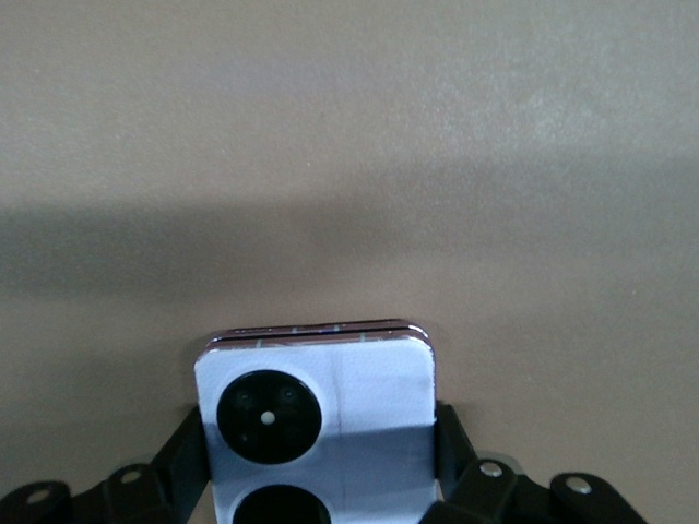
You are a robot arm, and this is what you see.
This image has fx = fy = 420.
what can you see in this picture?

there's a pale phone with round black camera lenses between two black gripper fingers, in front of a plain surface.

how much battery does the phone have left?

i can't tell the battery level from this photo.

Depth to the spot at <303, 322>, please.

Approximately 5.4 inches.

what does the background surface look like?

it's a plain, smooth greyish-beige surface with some soft shadows across it.

